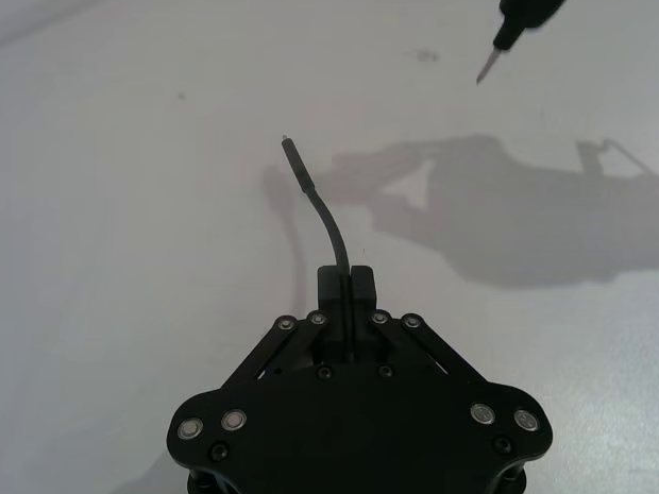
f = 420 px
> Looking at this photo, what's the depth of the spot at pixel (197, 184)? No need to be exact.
248 mm
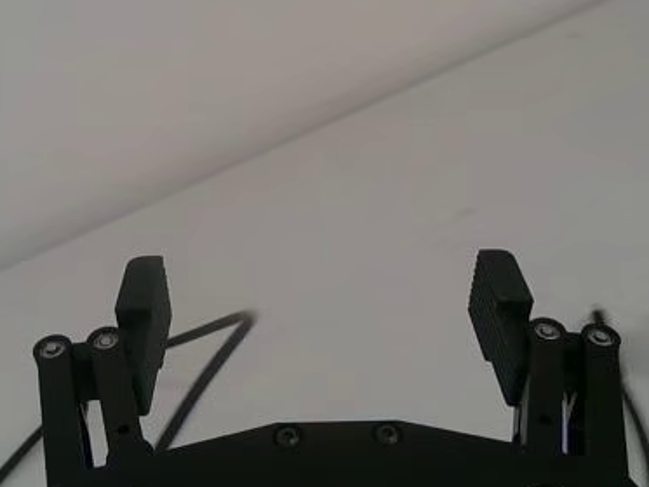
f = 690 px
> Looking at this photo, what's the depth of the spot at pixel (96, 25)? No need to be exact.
472 mm
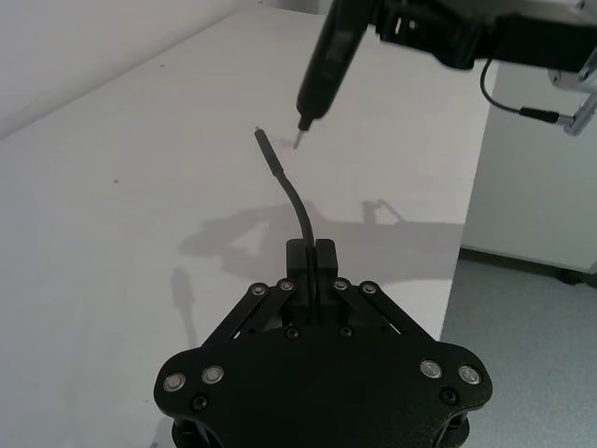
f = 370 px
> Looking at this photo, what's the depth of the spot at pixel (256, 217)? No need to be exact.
364 mm
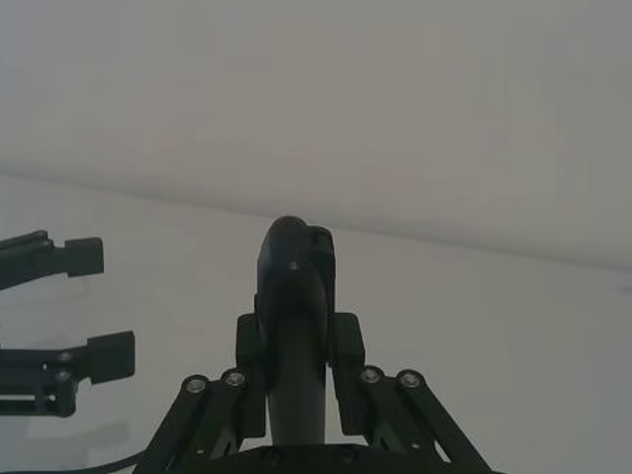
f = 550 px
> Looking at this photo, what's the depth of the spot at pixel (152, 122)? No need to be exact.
637 mm
